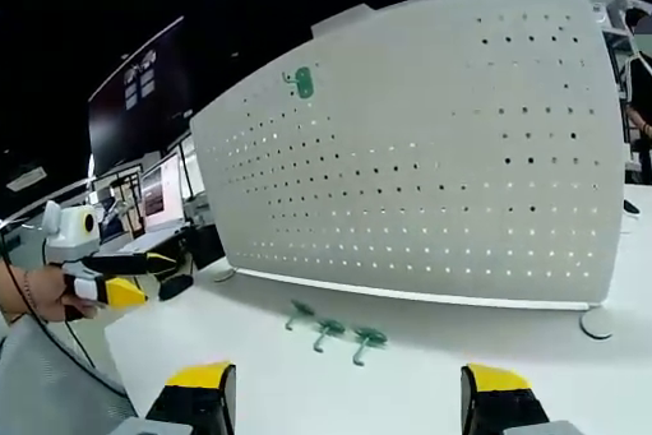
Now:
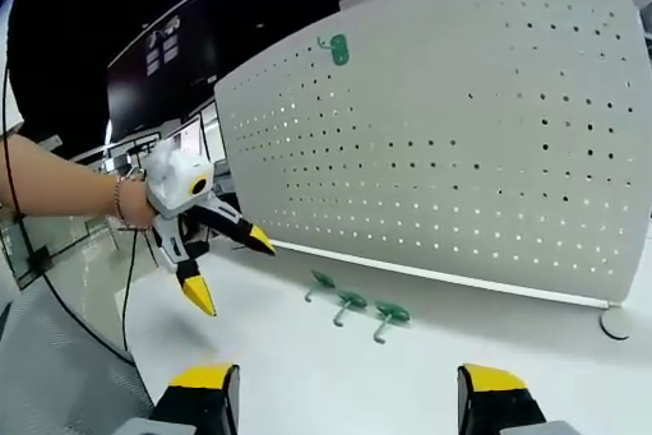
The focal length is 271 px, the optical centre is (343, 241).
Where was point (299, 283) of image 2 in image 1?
[279, 313]
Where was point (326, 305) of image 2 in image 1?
[306, 332]
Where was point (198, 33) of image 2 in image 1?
[173, 68]
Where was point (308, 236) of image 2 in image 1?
[286, 266]
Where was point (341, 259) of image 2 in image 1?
[319, 286]
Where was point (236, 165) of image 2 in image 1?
[215, 197]
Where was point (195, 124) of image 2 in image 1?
[174, 157]
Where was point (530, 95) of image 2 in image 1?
[494, 110]
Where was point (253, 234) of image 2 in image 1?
moved
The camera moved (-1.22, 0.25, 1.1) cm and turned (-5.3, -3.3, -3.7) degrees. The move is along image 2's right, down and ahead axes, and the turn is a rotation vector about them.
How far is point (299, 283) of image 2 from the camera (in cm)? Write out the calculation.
In image 1: (279, 313)
Lens distortion: small
With the camera's turn undone = (279, 313) rotated by (5.3, 3.3, 3.7) degrees = (293, 282)
Disparity in x = 293 - 299 = -6 px, too small to triangulate
Depth by eye ≈ 40.0 cm
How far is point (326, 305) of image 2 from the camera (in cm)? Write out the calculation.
In image 1: (306, 332)
Lens distortion: small
With the camera's turn undone = (306, 332) rotated by (5.3, 3.3, 3.7) degrees = (318, 302)
Disparity in x = 318 - 326 = -8 px, too small to triangulate
Depth by eye ≈ 34.2 cm
